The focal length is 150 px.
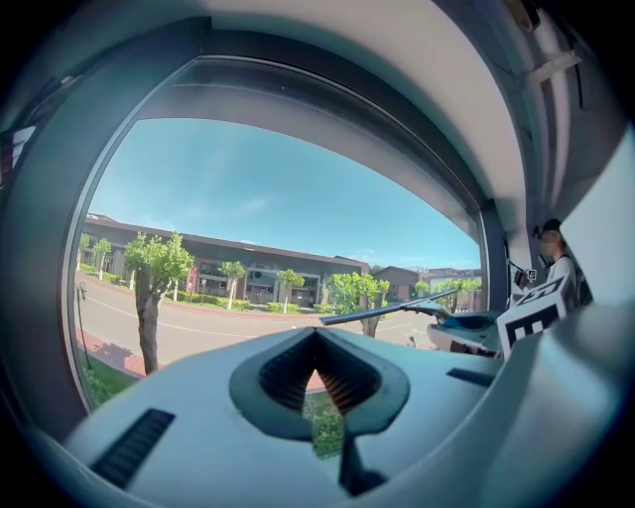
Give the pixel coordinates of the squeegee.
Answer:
(397, 310)

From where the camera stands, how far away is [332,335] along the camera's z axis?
0.294 ft

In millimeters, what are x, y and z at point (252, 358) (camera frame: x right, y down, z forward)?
(-30, 50, 60)

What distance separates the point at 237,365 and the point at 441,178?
1.00 m

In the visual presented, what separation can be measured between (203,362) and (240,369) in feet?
0.06

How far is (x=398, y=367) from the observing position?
5.1 centimetres

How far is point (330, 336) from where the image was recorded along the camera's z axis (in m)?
0.09

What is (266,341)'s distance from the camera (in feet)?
0.26

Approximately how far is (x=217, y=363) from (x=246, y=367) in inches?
0.55

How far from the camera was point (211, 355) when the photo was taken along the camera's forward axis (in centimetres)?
5.7

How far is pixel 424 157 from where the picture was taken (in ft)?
1.65

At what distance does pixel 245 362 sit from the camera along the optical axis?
57mm

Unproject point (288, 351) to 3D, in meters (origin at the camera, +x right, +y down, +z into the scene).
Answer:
(-0.015, 0.054, 0.074)

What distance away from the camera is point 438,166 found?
52.0cm
